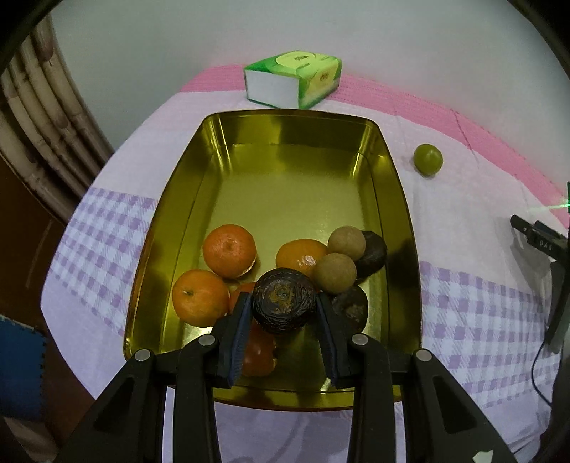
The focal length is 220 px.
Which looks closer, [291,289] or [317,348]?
[291,289]

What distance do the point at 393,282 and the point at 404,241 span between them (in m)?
0.033

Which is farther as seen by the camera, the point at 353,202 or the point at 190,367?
the point at 353,202

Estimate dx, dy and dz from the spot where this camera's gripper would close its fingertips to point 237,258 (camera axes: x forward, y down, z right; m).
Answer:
(0.015, -0.024, -0.030)

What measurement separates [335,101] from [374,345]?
342mm

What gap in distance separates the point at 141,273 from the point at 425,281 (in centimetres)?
22.0

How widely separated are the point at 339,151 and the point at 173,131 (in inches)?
9.13

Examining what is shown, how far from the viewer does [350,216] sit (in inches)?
7.39

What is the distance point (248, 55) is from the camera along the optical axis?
35.5cm

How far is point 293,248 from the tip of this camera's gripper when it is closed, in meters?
0.035

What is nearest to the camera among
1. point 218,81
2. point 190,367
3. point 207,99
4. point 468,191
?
point 190,367

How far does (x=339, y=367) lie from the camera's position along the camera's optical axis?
0.216 feet

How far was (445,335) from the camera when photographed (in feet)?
0.451

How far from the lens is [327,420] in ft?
0.381

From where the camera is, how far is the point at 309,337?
5.67 inches

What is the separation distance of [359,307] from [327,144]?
0.175m

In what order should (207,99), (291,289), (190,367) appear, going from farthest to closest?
1. (207,99)
2. (291,289)
3. (190,367)

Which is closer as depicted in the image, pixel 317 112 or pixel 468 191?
pixel 317 112

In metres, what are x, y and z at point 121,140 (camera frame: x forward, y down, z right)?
(0.693, -0.445, -0.711)

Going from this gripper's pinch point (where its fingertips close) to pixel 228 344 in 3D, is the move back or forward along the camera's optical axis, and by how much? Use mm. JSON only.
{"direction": "back", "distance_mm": 56}

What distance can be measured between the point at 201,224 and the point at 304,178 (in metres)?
0.106

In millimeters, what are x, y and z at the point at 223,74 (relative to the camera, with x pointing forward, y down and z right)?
(355, -357, -129)

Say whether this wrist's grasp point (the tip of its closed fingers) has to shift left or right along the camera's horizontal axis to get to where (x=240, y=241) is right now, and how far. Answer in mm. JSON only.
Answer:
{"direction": "left", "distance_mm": 29}

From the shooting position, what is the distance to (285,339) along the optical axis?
0.144 meters

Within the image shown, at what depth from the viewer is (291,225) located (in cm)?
18.4

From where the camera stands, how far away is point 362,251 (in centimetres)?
13.1

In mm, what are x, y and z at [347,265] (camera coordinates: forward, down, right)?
(114, 13, 34)
